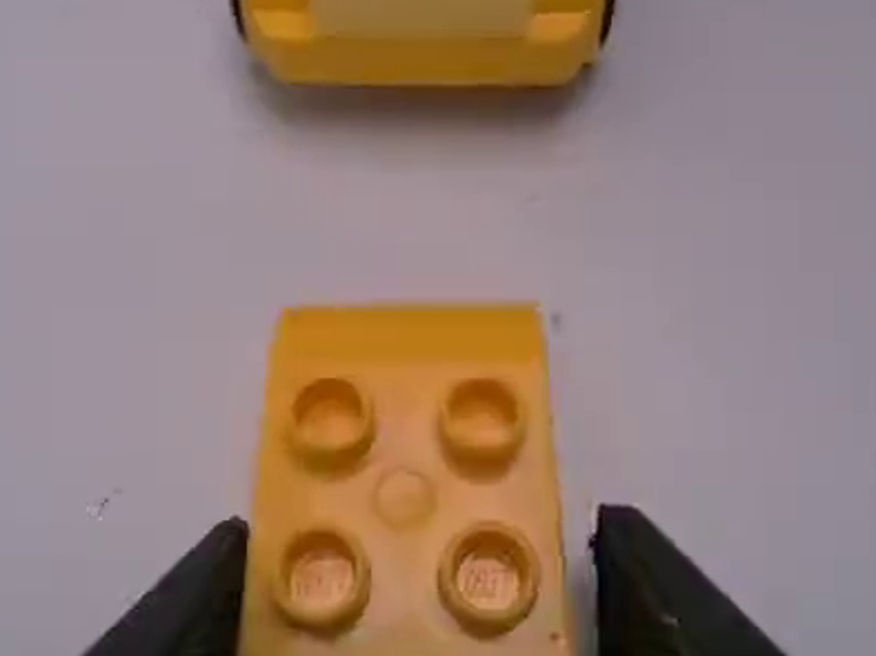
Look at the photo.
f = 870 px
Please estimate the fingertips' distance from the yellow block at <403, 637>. 1.4 centimeters.
